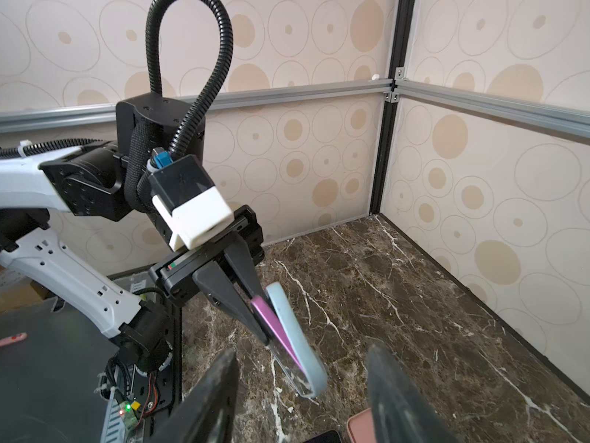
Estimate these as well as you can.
Q1. Of the surface at (543,302) and the surface at (138,164), which is a longer way from the camera? Answer in a sentence.
A1. Of the surface at (543,302) and the surface at (138,164), the one with the larger depth is the surface at (543,302).

Q2. Looking at this photo, what's the depth of the surface at (474,349)? Answer in a sentence.
A2. The z-distance from the camera to the surface at (474,349) is 52.6 centimetres.

Q3. Taking 150 centimetres as the threshold, is the surface at (56,316) beyond it from the camera?
A3. no

Q4. How far away does the surface at (380,235) sit from the point where this was shot? Answer in a sentence.
A4. By my estimate, the surface at (380,235) is 83.8 centimetres from the camera.

Q5. I'd like the distance from the camera to the surface at (442,348). Answer in a sentence.
A5. The z-distance from the camera to the surface at (442,348) is 53.4 centimetres.

